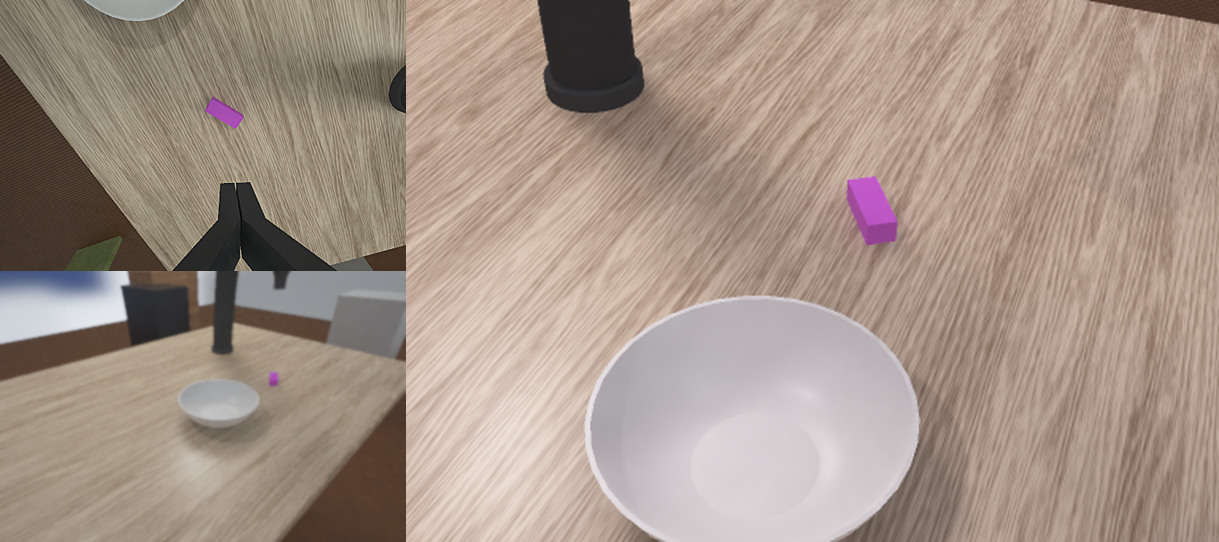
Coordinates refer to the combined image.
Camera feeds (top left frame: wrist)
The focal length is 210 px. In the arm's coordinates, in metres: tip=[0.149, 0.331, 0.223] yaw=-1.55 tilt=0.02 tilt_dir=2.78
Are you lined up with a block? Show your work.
Block: at (224, 112)
Going straight down, the gripper lands at: (219, 95)
Offset right in the image ≈ 0.006 m
Offset up in the image ≈ -0.023 m
Image right, in the arm's axes = (cos(yaw), sin(yaw)) = (cos(-1.55), sin(-1.55)) = (0.021, -1.000)
Image up, in the arm's axes = (-sin(yaw), cos(yaw)) = (1.000, 0.021)
Move = offset right × image right + offset up × image up = 0.006 × (0.021, -1.000) + (-0.023) × (1.000, 0.021) = (-0.023, -0.006) m
New position = tip + move = (0.149, 0.331) + (-0.023, -0.006) = (0.126, 0.325) m
Distance to move = √((-0.023)² + (-0.006)²) = 0.024 m
Lined up (within 0.02 m)? 0.024 ≥ 0.02, so no
